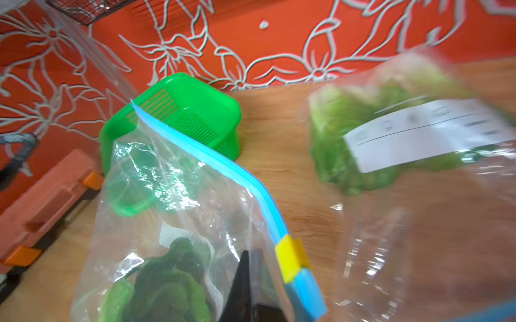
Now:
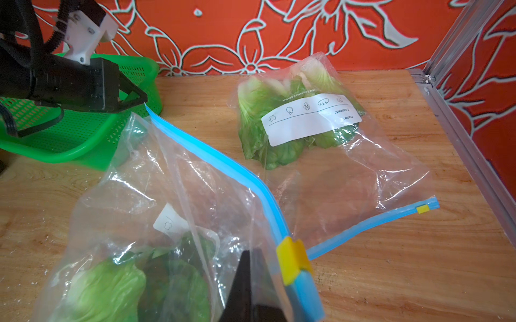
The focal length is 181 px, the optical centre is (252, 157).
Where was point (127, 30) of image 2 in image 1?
[200, 53]
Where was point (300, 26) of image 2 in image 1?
[386, 16]
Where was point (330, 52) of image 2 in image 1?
[429, 42]
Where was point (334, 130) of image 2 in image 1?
[461, 150]
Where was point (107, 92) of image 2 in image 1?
moved
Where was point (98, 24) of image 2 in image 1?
moved
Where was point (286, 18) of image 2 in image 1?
[367, 11]
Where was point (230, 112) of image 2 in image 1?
[298, 125]
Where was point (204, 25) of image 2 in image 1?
[270, 36]
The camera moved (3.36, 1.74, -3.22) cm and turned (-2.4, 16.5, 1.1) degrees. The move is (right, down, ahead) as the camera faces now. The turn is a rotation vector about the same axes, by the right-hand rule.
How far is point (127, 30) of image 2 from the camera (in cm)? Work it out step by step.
Same point in image 1: (200, 53)
Lens distortion: small, but non-square pixels can throw off triangulation
Depth ≈ 48.8 cm
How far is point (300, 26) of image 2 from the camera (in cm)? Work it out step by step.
Same point in image 1: (386, 16)
Lens distortion: small, but non-square pixels can throw off triangulation
Depth ≈ 43.4 cm
